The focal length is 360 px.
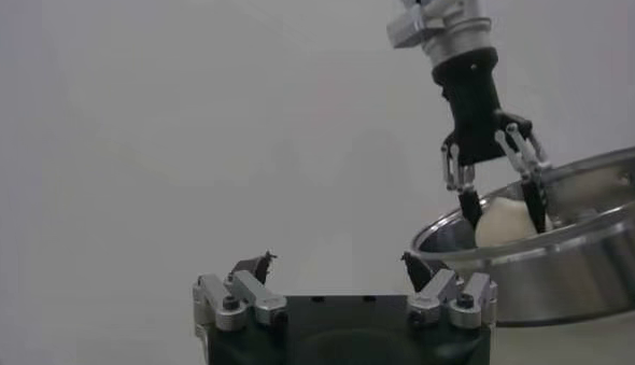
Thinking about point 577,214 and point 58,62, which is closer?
point 577,214

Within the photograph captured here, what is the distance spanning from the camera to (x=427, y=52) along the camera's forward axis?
371 millimetres

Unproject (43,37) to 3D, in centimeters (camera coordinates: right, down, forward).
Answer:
(-45.5, -24.1, 58.2)

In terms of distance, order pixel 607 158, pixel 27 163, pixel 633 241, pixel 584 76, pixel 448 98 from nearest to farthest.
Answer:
pixel 633 241, pixel 448 98, pixel 607 158, pixel 27 163, pixel 584 76

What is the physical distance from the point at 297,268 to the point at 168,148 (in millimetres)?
309

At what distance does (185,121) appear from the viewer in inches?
24.19

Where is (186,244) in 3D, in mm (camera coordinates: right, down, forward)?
(-226, 108, 614)

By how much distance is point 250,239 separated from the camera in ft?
2.064

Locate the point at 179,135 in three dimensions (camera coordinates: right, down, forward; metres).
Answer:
(-0.240, -0.082, 0.613)

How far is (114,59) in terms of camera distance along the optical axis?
23.54 inches

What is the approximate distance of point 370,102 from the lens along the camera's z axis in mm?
666

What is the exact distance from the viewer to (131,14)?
1.978 ft

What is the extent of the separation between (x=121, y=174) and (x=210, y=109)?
0.187 meters

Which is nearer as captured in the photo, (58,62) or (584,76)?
(58,62)

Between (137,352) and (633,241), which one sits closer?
(633,241)

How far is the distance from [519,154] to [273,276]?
44.8 centimetres

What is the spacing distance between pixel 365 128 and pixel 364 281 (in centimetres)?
28.2

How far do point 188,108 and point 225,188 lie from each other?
0.505ft

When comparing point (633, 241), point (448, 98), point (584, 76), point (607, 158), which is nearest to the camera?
point (633, 241)

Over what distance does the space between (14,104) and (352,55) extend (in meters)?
0.580

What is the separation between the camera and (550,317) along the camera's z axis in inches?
11.31

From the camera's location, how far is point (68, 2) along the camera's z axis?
1.930ft

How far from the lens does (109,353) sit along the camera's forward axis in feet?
1.956
